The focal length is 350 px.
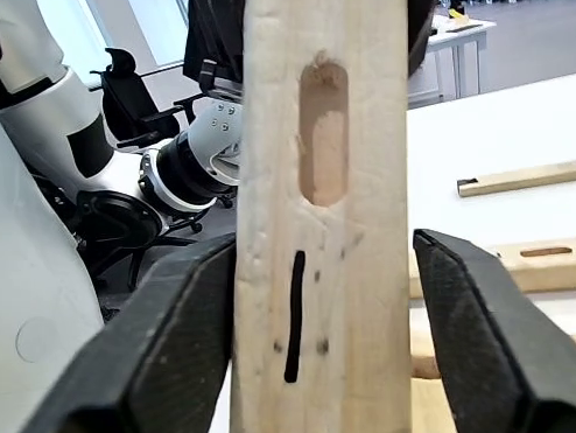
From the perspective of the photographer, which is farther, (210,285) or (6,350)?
(6,350)

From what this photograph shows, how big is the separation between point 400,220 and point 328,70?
40mm

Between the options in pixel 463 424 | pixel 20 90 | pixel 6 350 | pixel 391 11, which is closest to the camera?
pixel 463 424

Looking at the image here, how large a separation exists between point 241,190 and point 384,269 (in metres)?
0.037

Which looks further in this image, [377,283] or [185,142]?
[185,142]

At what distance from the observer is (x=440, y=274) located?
79 mm

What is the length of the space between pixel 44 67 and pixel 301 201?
0.306 meters

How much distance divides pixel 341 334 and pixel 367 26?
0.238 feet

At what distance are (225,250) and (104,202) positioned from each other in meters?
0.291

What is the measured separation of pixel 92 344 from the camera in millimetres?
60

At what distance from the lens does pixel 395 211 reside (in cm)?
7.8

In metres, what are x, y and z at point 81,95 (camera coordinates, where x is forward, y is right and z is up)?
(0.321, -0.173, 0.102)

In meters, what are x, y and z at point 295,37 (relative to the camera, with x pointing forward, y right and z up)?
(0.086, 0.002, 0.043)

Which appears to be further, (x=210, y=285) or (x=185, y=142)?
(x=185, y=142)

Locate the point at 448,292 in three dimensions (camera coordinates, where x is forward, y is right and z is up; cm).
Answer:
(7.4, 3.5, -1.6)

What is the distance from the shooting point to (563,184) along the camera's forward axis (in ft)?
1.039

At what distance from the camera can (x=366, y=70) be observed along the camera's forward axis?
0.273 feet

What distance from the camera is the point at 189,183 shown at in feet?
1.039

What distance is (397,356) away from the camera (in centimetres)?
7.7

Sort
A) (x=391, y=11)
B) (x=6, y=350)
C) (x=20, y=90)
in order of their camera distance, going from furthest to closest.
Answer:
(x=20, y=90), (x=6, y=350), (x=391, y=11)

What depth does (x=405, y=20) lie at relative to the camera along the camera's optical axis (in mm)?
85

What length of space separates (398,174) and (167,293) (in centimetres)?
5.4

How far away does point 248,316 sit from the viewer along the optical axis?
79 mm
